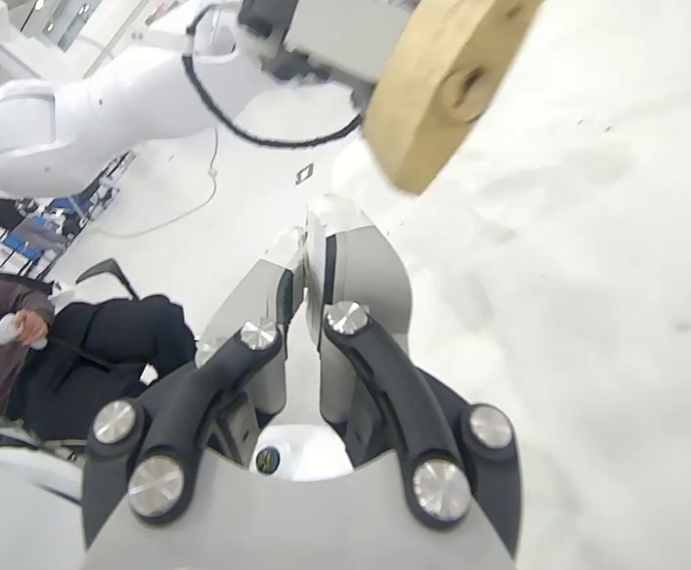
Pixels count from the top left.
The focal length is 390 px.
What depth does the camera see the spot at (x=268, y=192) at? Reply in plain English.
That's 2435 millimetres.
What depth does the camera see the spot at (x=111, y=310) at? Reply in plain English.
That's 1110 millimetres.
What depth does the camera see the spot at (x=43, y=367) at? Reply in plain English.
That's 1017 millimetres.
What depth does the camera see the spot at (x=654, y=179) at? Reply in plain English.
That's 241 millimetres.
